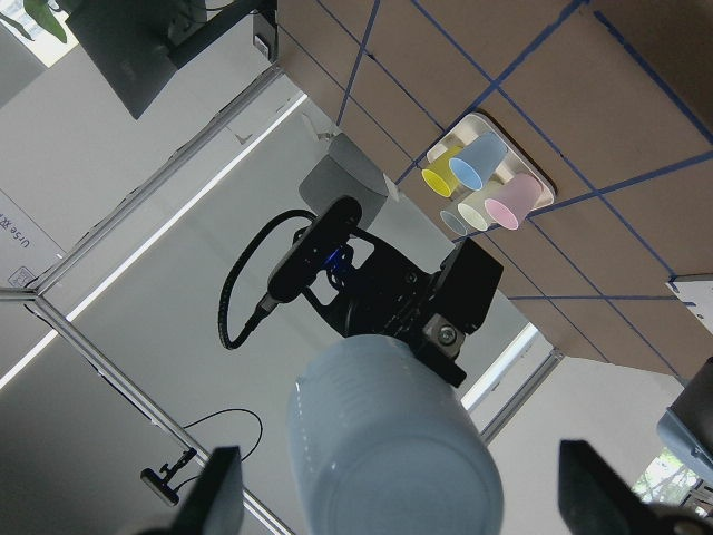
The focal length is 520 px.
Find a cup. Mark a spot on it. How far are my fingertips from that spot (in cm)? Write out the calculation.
Where the fingertips would meet: pixel (396, 454), depth: about 16.0 cm
Cup: pixel (474, 166), depth: about 89.0 cm
Forward = object depth - fingertip depth = 89.0 - 16.0 = 73.0 cm
Right of the fingertips: about 18.6 cm
Down from the fingertips: about -23.1 cm
Distance = sqrt(forward^2 + right^2 + down^2) = sqrt(73.0^2 + 18.6^2 + (-23.1)^2) = 78.8 cm
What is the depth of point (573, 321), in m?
1.313
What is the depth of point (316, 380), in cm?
20.5
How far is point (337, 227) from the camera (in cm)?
34.7
